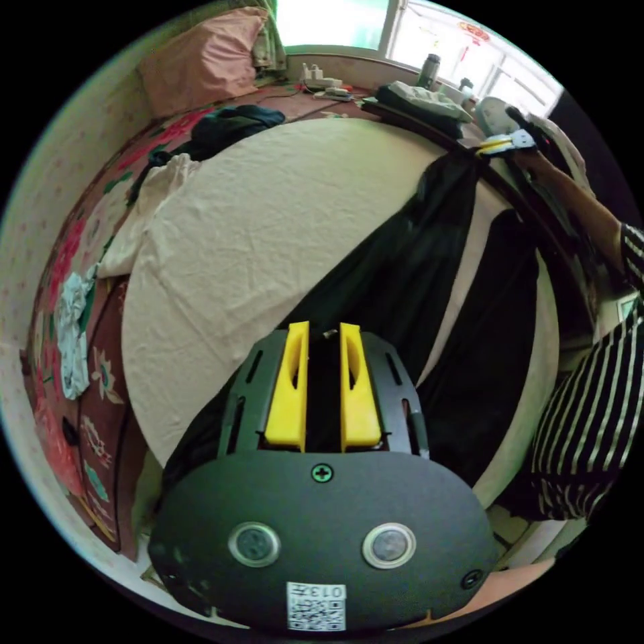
Say the depth of the point at (297, 193). Answer: Approx. 12.0 inches.
Next, the distance between the point at (297, 193) and the point at (297, 268). Answer: Approx. 6.5 inches.
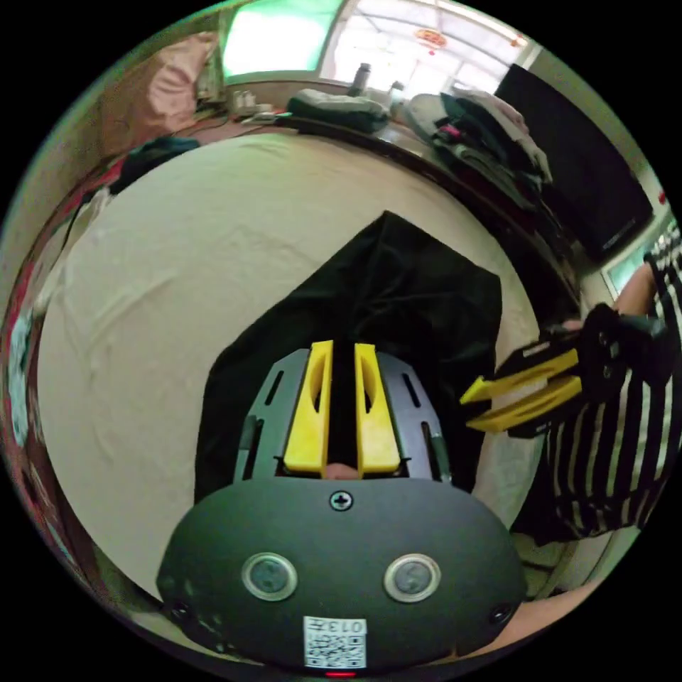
Say the depth of the point at (426, 187). Answer: Approx. 17.4 inches.
Next, the distance between the point at (452, 190) and the point at (212, 275). Answer: Approx. 28.1 inches.
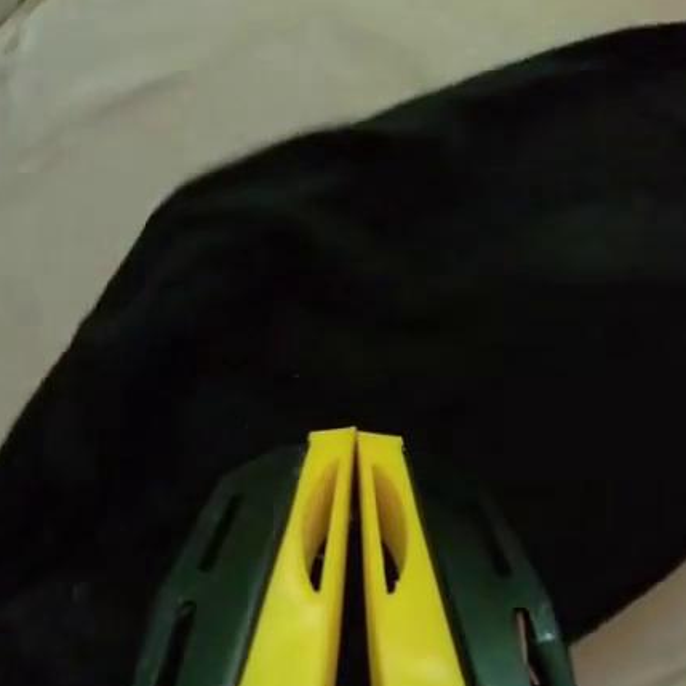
Say the depth of the point at (683, 247). Answer: Approx. 8.0 inches.
Next, the distance between the point at (683, 247) and the point at (154, 176). Answer: Approx. 13.2 inches.
